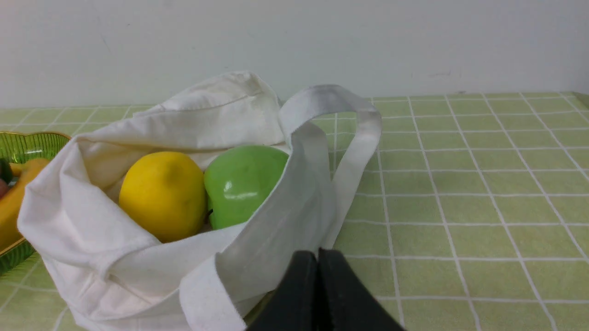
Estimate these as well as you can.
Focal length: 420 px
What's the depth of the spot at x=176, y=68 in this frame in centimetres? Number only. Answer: 58.6
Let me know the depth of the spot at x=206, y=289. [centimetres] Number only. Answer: 22.2
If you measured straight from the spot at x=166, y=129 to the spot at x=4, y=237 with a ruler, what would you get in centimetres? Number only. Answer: 15.7
